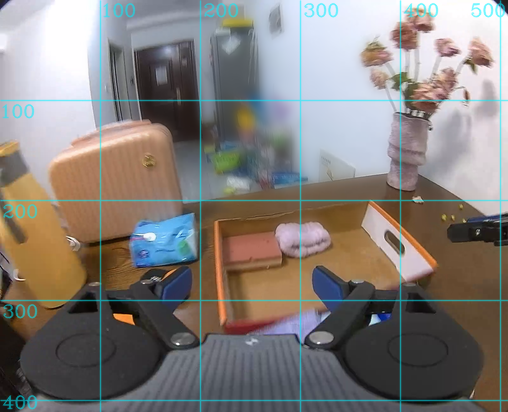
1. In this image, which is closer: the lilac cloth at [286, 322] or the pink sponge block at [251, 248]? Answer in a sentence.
The lilac cloth is closest.
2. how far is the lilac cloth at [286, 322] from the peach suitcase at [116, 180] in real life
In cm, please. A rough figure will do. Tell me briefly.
About 42 centimeters apart.
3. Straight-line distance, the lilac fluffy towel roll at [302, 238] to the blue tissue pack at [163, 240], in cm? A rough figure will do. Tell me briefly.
Around 26 centimeters.
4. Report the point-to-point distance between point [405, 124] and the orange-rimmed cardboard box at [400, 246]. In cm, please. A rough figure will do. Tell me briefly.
Around 41 centimeters, point to point.
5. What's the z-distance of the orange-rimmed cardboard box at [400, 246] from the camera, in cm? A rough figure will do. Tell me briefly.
Maybe 37 centimeters.
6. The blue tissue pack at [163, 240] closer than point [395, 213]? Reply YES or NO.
YES.
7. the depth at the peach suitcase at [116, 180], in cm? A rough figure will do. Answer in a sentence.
I'd say 43 centimeters.
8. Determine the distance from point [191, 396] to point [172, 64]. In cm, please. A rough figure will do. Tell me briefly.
About 485 centimeters.
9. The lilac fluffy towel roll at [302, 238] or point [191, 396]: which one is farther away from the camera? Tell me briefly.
Probably the lilac fluffy towel roll at [302, 238].
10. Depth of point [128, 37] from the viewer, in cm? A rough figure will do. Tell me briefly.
Depth: 304 centimeters.
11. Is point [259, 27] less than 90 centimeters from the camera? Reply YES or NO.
NO.
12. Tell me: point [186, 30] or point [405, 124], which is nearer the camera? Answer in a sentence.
Point [405, 124] is closer to the camera.
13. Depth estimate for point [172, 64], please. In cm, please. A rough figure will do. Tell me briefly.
368 centimeters from the camera.
